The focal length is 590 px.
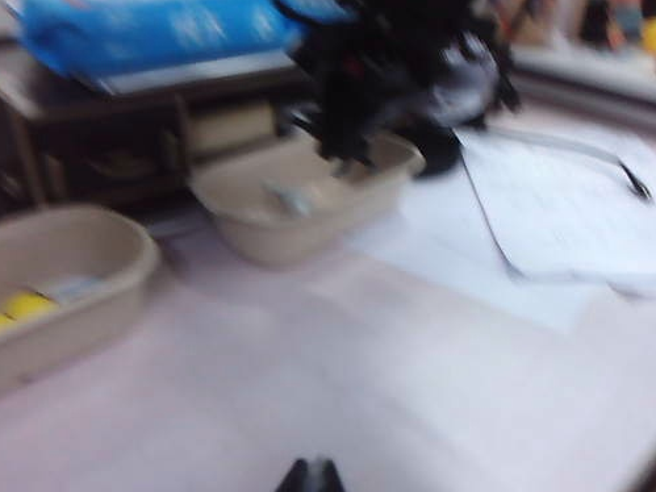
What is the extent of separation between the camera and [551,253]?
449 millimetres

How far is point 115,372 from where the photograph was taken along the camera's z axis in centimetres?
34.8

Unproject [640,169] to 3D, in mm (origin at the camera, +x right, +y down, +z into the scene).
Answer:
(315, -78, 580)

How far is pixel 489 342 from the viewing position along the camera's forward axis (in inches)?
14.25

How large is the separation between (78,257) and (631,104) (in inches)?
24.16

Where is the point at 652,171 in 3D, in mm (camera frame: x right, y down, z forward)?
(323, -74, 574)

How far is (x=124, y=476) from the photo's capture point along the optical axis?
28.9cm

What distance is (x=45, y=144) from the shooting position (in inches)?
15.47

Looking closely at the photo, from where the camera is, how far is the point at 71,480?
288 millimetres

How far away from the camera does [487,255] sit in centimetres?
44.7

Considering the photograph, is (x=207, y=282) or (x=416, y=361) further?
(x=207, y=282)

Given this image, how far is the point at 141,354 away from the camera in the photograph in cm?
36.0

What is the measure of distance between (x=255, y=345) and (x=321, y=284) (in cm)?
7.3

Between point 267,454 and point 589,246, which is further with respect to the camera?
point 589,246

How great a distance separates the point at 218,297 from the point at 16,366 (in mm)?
121

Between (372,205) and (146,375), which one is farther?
(372,205)

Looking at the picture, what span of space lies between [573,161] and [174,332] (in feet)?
1.424
